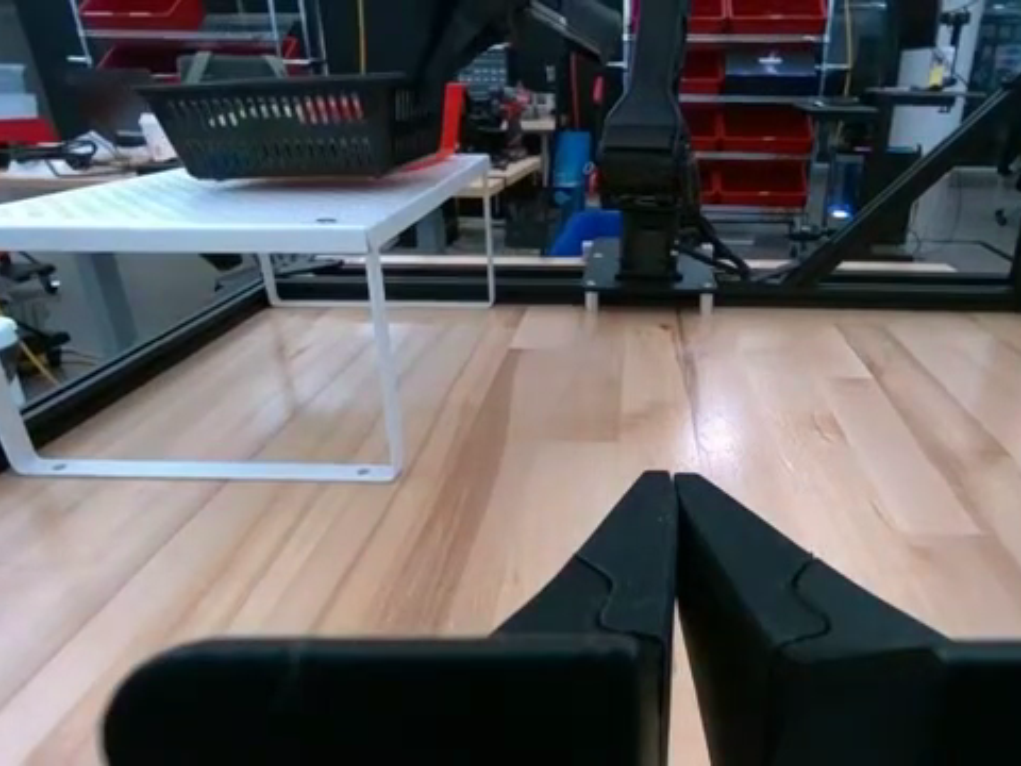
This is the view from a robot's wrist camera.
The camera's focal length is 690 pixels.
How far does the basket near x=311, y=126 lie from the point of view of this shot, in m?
0.40
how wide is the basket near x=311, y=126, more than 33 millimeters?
yes
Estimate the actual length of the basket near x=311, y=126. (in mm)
162
